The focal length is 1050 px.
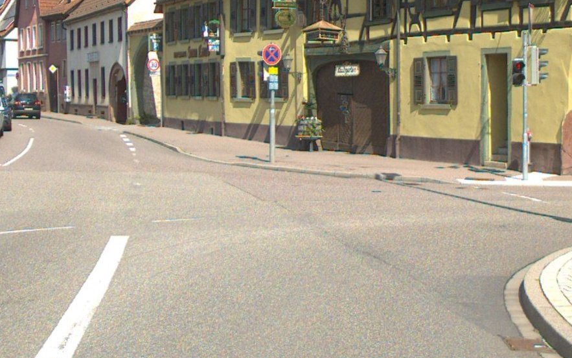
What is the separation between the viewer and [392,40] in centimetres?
3398

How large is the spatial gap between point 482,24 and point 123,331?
23940mm

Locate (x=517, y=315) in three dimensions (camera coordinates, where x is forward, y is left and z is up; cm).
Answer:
(898, -196, -110)

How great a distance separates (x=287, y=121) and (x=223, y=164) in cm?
802

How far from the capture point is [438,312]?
8998 millimetres

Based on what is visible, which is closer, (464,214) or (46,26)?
(464,214)

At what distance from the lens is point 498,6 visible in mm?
29720

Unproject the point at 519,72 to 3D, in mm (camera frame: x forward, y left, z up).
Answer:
(27407, -6112, 2636)

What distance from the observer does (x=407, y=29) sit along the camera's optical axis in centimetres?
3317

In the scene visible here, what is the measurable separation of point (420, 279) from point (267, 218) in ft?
21.1

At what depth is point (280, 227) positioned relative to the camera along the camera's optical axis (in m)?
15.6

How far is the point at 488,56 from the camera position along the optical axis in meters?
30.8

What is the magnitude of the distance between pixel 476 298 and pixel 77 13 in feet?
209

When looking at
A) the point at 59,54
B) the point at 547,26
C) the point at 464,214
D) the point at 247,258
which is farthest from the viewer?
the point at 59,54

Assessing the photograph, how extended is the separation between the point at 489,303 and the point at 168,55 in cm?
4239

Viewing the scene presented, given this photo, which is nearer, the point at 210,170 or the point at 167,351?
the point at 167,351

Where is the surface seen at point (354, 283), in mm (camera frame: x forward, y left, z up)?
(10550, -689, -987)

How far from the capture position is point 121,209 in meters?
18.2

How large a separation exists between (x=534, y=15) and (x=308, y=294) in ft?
67.5

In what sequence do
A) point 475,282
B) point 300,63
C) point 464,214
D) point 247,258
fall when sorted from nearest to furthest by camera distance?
point 475,282, point 247,258, point 464,214, point 300,63

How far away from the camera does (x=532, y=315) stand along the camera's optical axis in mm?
8943

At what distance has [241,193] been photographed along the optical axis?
71.9ft

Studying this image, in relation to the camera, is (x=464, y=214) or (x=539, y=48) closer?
(x=464, y=214)
